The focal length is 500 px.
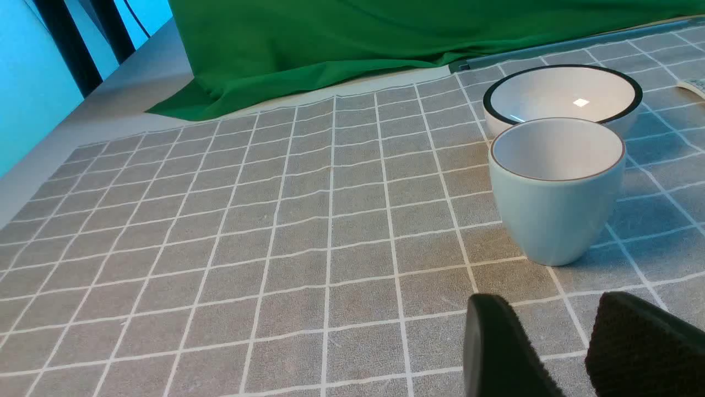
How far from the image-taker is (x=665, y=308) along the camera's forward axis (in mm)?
272

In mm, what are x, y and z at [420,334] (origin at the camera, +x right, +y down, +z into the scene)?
(39, 76, 291)

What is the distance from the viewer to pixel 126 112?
2.322 ft

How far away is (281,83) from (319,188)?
231mm

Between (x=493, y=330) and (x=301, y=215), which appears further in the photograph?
(x=301, y=215)

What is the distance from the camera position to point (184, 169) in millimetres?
526

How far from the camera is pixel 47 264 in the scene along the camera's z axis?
432mm

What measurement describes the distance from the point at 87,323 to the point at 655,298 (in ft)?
1.208

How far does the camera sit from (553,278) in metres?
0.305

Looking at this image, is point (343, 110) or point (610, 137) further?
point (343, 110)

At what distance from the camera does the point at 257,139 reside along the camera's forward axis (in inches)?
21.63

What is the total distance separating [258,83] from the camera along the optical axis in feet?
2.017

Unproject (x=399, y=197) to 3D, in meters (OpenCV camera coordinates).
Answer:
(0.037, -0.006, 0.406)

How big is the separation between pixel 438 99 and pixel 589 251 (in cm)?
27.0

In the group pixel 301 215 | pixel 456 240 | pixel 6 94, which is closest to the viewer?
pixel 456 240

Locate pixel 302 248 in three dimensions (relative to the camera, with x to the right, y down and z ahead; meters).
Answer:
(-0.039, 0.034, 0.377)

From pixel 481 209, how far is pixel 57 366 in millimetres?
311

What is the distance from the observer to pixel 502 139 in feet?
1.009

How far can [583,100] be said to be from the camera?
410 millimetres

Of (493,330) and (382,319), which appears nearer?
(493,330)

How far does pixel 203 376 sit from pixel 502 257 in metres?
0.202

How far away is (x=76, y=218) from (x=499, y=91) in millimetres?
413

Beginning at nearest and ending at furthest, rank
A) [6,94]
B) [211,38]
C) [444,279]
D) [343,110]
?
1. [444,279]
2. [343,110]
3. [211,38]
4. [6,94]
